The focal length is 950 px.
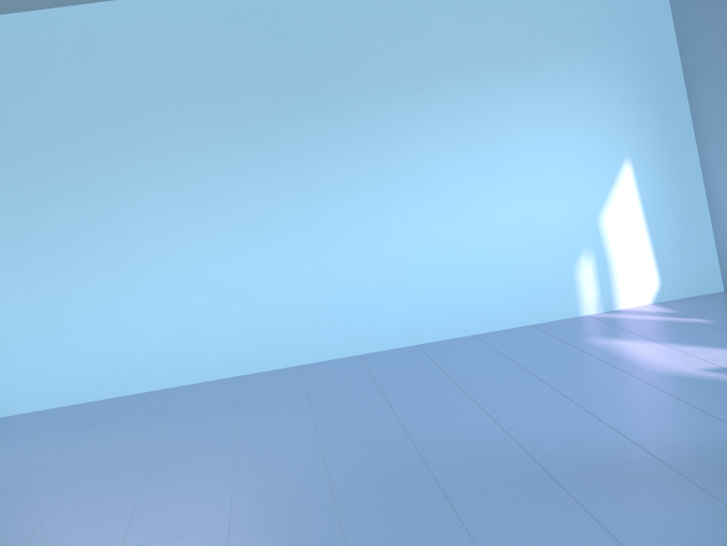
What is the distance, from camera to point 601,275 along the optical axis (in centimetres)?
633

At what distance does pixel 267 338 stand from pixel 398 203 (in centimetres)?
122

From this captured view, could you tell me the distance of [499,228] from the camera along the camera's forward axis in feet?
20.6

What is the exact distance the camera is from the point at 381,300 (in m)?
6.26

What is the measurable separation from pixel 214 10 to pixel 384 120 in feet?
4.29

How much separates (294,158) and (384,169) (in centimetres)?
59

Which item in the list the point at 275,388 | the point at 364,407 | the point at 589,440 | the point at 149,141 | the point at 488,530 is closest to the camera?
the point at 488,530

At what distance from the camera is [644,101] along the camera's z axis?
21.0ft

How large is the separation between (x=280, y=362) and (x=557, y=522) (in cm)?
346

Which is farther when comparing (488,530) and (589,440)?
(589,440)

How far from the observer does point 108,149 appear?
19.9 feet

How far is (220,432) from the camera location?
4.86 meters

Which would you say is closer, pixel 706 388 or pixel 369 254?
pixel 706 388

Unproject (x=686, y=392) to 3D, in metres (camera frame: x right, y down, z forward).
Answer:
(1.43, 0.53, 4.17)

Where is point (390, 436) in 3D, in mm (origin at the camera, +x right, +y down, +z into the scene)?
(121, 732, 4272)

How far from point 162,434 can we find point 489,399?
172 cm

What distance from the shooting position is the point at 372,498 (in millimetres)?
3521

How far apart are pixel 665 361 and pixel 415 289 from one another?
1934 millimetres

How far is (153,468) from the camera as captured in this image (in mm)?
4419

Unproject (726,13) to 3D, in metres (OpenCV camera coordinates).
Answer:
(2.22, -1.59, 5.72)

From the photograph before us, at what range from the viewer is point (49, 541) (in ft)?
12.0

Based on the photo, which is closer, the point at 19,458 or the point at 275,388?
the point at 19,458

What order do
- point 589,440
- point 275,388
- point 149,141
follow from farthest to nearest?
1. point 149,141
2. point 275,388
3. point 589,440
